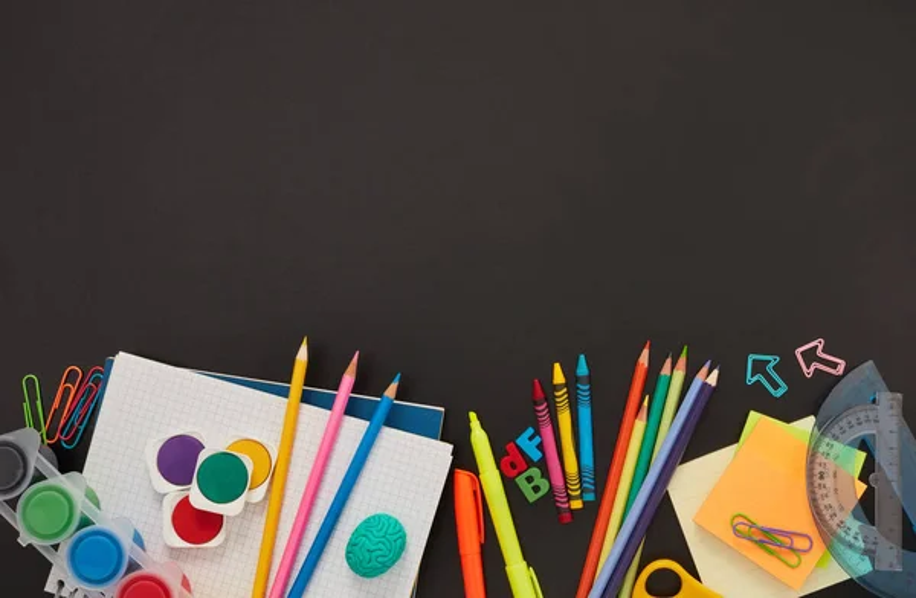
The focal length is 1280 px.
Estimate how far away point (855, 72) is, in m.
0.790
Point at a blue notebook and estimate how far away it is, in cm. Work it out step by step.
Position in the image: (322, 400)
Edge pixels: (106, 366), (441, 421)
Size in the image = √((441 − 106)² + (421 − 366)²) = 339 px
Real size ≈ 21.1 cm
Depth = focal length × real size ÷ size in the image = 1280 × 21.1 ÷ 339 = 79.7 cm
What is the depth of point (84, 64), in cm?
83.0
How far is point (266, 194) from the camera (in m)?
0.816
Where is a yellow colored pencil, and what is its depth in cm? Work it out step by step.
Position in the image: (625, 482)
Edge pixels: (596, 577), (648, 395)
Size in the image = √((648 − 596)² + (577 − 395)²) = 189 px
Real size ≈ 11.5 cm
Depth = focal length × real size ÷ size in the image = 1280 × 11.5 ÷ 189 = 77.9 cm
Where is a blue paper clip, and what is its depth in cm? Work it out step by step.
Position in the image: (83, 408)
Edge pixels: (66, 447), (99, 368)
Size in the image = √((99 − 66)² + (447 − 368)²) = 86 px
Real size ≈ 5.5 cm
Depth = focal length × real size ÷ size in the image = 1280 × 5.5 ÷ 86 = 81.9 cm
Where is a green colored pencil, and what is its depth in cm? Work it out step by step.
Position in the image: (651, 432)
Edge pixels: (625, 516), (670, 356)
Size in the image = √((670 − 625)² + (516 − 356)²) = 166 px
Real size ≈ 10.2 cm
Depth = focal length × real size ÷ size in the image = 1280 × 10.2 ÷ 166 = 78.7 cm
